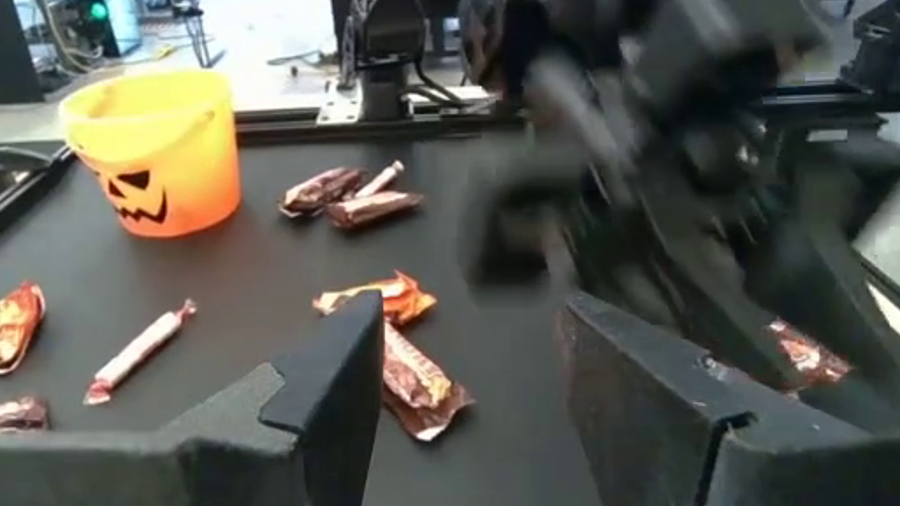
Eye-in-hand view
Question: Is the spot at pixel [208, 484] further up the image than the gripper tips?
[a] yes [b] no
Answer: b

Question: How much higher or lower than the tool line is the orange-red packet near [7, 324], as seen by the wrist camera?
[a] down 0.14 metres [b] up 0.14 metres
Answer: a

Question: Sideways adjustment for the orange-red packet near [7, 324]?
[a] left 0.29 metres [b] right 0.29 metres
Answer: a

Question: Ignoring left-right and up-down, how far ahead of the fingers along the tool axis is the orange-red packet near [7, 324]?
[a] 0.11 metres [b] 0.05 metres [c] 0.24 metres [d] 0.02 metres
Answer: c

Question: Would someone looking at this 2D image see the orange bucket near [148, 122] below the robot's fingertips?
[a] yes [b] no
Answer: b

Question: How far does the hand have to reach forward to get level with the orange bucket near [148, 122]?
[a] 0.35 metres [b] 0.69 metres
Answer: a

